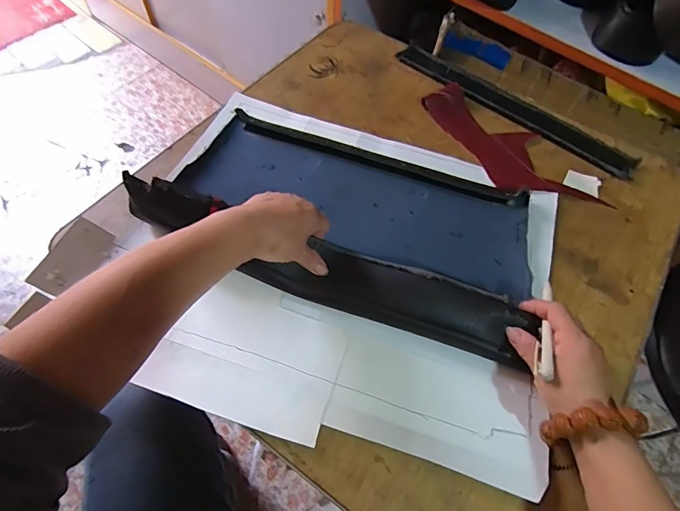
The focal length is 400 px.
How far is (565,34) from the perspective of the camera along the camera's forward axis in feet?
1.85

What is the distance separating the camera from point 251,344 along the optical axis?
0.40 meters

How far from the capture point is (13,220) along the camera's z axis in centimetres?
114.0

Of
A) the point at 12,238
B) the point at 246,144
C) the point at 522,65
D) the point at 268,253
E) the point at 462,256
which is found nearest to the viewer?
the point at 268,253

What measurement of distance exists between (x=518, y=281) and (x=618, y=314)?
0.12 meters

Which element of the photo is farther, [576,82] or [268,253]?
[576,82]

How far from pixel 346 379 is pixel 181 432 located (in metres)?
0.22

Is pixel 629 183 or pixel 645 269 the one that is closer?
pixel 645 269

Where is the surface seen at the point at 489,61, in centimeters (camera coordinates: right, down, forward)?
(23.4, -30.3, 62.9)

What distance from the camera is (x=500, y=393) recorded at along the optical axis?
0.39 m

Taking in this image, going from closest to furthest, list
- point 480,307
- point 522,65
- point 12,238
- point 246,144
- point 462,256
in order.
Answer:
1. point 480,307
2. point 462,256
3. point 246,144
4. point 522,65
5. point 12,238

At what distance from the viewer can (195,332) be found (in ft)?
1.32

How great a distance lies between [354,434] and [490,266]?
23.3 cm

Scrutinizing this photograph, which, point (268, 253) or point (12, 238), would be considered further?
point (12, 238)

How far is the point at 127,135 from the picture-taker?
126.8cm

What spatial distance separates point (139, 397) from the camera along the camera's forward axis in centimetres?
43.8

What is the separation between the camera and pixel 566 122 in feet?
1.96

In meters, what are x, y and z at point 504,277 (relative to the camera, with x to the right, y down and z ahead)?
(0.181, 0.024, 0.442)

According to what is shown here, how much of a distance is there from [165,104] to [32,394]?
1383mm

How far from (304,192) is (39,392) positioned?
1.165 ft

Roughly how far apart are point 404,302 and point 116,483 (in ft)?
1.14

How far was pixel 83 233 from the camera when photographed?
438 millimetres

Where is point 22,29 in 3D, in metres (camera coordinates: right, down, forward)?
(-1.209, -0.858, 1.534)
